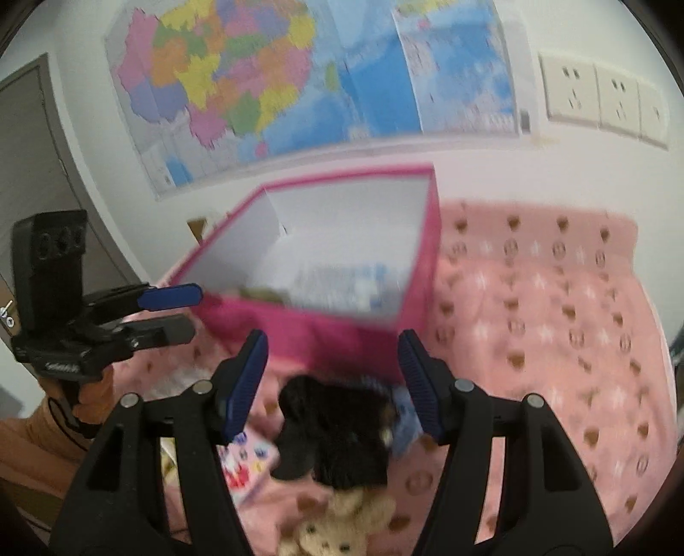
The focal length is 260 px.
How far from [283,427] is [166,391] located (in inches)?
6.54

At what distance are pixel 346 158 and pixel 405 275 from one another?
0.195 metres

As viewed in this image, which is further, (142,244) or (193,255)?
(142,244)

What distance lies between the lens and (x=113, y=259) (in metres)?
1.080

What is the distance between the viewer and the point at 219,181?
520 millimetres

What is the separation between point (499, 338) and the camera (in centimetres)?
21.7

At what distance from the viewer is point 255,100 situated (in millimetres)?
358

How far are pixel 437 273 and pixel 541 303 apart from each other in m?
0.139

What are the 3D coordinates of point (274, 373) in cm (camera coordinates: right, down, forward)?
(-6.3, 11.5, 26.8)

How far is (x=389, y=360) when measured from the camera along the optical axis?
0.588ft

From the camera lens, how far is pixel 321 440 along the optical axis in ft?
0.517

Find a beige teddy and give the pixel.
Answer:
[337, 526]

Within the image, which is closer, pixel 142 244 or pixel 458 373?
pixel 458 373

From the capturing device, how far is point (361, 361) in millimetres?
198

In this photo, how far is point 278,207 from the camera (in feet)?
1.491

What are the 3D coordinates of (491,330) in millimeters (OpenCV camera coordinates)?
(162, 63, 228)

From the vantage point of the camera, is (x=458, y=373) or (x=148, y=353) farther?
(x=148, y=353)

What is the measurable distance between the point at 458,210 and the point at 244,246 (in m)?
0.330
